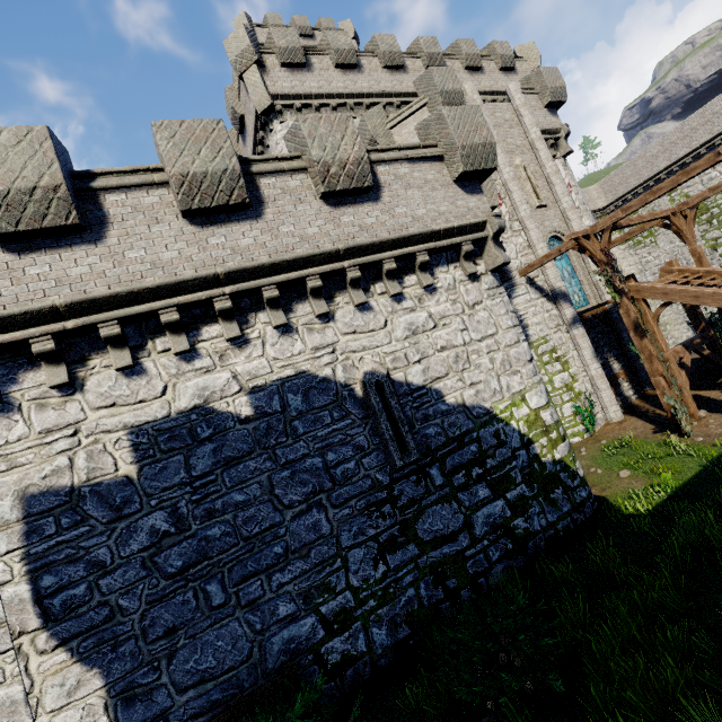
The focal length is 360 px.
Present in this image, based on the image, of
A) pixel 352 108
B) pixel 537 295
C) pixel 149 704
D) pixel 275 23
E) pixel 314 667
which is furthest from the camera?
pixel 275 23

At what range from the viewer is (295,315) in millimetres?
8117

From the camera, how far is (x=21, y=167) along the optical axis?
19.8 feet

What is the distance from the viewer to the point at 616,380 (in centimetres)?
1661

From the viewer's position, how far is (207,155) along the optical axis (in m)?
7.17

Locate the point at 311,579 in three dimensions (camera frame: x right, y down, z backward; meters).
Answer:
(-0.96, 4.27, -7.06)

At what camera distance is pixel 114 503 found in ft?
20.6

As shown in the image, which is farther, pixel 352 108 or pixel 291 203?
pixel 352 108

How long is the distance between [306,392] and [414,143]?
7319 mm

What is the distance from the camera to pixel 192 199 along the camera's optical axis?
7066 millimetres

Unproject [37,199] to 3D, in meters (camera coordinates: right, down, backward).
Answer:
(-5.45, -2.73, -6.08)

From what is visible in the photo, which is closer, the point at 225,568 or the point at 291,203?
the point at 225,568

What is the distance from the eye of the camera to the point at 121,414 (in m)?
6.61

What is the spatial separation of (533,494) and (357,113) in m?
20.3

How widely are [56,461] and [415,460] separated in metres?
6.78

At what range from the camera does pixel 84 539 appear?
604 cm

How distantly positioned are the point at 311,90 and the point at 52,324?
18191 mm

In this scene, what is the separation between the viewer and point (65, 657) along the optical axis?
5.66m

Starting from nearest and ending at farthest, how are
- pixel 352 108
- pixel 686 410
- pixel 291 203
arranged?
pixel 291 203, pixel 686 410, pixel 352 108

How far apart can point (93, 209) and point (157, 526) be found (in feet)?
19.5

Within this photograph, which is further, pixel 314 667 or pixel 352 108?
pixel 352 108

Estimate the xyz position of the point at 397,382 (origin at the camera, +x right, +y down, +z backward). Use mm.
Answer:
(874, 524, -8602)

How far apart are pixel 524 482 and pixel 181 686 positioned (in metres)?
8.15
